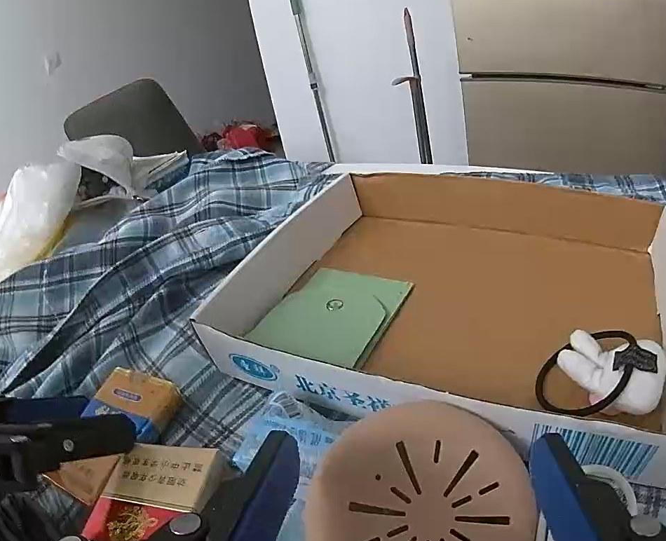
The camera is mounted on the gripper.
Given the point at (357, 137) and the point at (639, 500), the farther one from the lens is the point at (357, 137).
Relative to the camera, the white plush charm near (606, 378) sits at a depth of 149 millimetres.
From the viewpoint of this photo, the green card wallet near (332, 315) is 248 millimetres away.
Measured from the camera, the point at (85, 264) is 350 millimetres away.
In this image, the depth of the point at (528, 217) is roughly 278 millimetres.
The white plush charm near (606, 378) and the point at (357, 137) are 1698 millimetres apart.
The photo places the point at (508, 155) at a depth of 1011 millimetres.
Comparing the point at (289, 441) and the point at (259, 261), the more distant object is the point at (259, 261).
